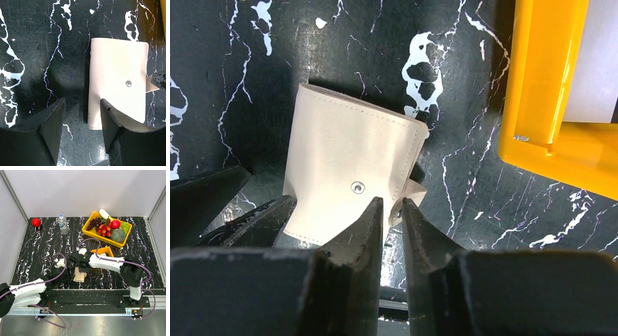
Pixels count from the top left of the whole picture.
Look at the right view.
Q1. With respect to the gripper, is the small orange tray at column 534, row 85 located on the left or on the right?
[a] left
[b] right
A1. [b] right

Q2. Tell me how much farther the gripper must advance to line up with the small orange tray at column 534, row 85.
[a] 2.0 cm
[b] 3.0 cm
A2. [b] 3.0 cm

